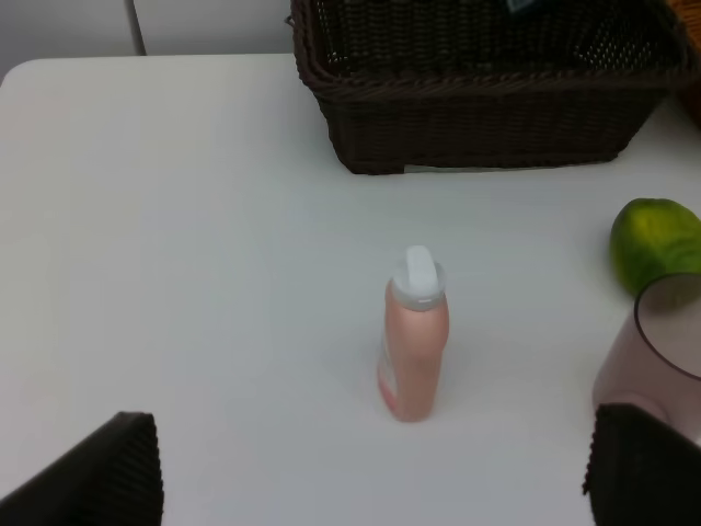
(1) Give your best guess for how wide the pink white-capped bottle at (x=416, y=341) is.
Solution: 3.5 centimetres
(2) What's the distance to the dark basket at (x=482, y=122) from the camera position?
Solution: 48.7 centimetres
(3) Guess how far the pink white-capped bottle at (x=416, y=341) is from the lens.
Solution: 34.1 centimetres
